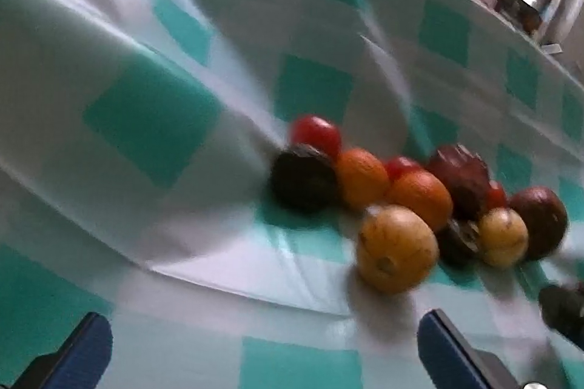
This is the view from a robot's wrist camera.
If I'm facing the camera, should I look to my left or right of the dark fruit at pixel [541, 210] to find the yellow fruit at pixel [396, 251]?
Answer: Right
Suppose the dark fruit at pixel [541, 210] is moved to where the yellow fruit at pixel [396, 251] now sits. Which way does it go in the image, left or right?
Answer: Left
If you convert top-origin pixel y to y-up coordinates using y' = height - y, which has the smaller y', the yellow fruit at pixel [396, 251] or the small orange fruit at pixel [417, 191]?
Answer: The yellow fruit
